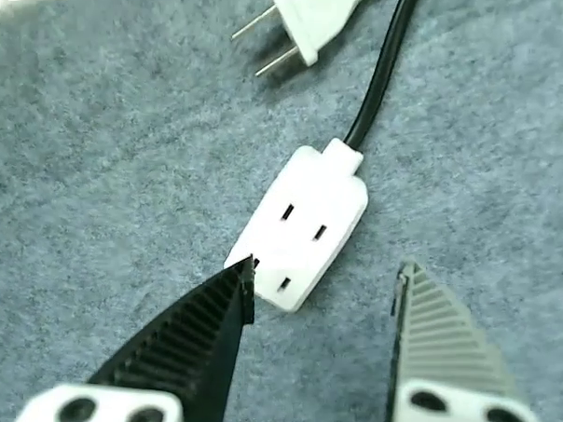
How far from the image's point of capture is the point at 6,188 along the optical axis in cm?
16.8

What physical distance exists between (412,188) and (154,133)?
0.296 feet

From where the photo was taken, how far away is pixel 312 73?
133 millimetres

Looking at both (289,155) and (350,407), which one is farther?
(350,407)

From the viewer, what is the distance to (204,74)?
138 millimetres

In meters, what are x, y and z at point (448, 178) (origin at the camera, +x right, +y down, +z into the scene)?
(0.055, -0.011, 0.139)

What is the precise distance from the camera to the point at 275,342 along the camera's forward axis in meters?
0.174

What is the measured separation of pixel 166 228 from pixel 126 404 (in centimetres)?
9.5

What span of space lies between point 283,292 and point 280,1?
92mm

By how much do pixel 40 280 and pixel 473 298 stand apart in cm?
17.6

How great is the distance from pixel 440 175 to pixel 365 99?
3.5 centimetres

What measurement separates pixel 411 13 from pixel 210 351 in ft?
0.349

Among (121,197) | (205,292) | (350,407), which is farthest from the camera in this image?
(350,407)

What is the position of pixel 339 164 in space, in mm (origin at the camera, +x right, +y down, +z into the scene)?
(19, -15, 135)

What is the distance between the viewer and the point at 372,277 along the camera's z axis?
15.5 centimetres

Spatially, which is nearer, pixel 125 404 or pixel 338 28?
pixel 125 404

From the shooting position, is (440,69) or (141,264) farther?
(141,264)

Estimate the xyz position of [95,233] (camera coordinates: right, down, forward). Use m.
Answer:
(-0.074, 0.009, 0.166)

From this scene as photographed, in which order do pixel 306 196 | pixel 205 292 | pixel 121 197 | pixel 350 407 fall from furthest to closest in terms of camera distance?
pixel 350 407 → pixel 121 197 → pixel 306 196 → pixel 205 292

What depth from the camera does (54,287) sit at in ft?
0.599

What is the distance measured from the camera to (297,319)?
0.551 ft

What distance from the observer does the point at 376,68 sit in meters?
0.127

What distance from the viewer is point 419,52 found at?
12.5 cm
